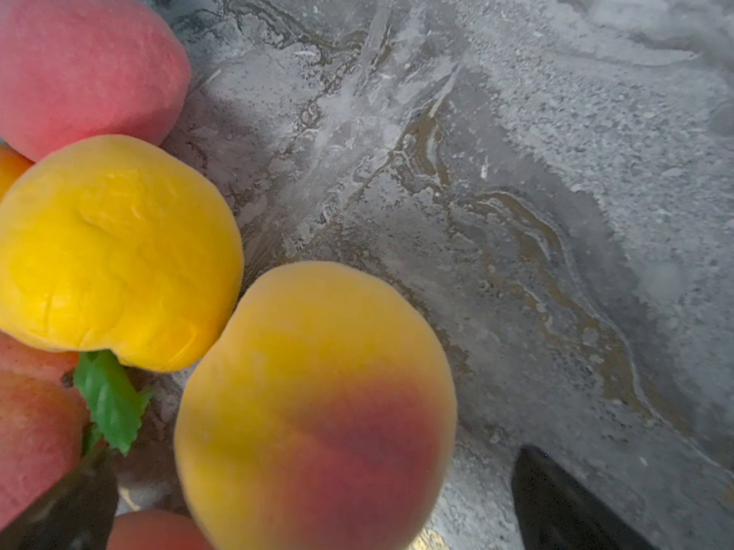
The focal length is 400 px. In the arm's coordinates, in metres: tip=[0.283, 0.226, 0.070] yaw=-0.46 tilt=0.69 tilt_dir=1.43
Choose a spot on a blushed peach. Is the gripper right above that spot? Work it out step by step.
Blushed peach: at (314, 425)
Going straight down, the gripper lands at: (321, 472)
Error right in the picture ≈ 0.001 m
Error up in the picture ≈ 0.012 m
Picture right, in the arm's axes = (cos(yaw), sin(yaw)) = (cos(-0.46), sin(-0.46)) = (0.896, -0.444)
Picture up, in the arm's axes = (-sin(yaw), cos(yaw)) = (0.444, 0.896)
Move = error right × picture right + error up × picture up = 0.001 × (0.896, -0.444) + 0.012 × (0.444, 0.896) = (0.006, 0.010) m
New position = tip + move = (0.283, 0.226) + (0.006, 0.010) = (0.289, 0.236) m
Distance to move = √(0.006² + 0.010²) = 0.012 m
Lined up (within 0.02 m)? 0.012 < 0.02, so yes
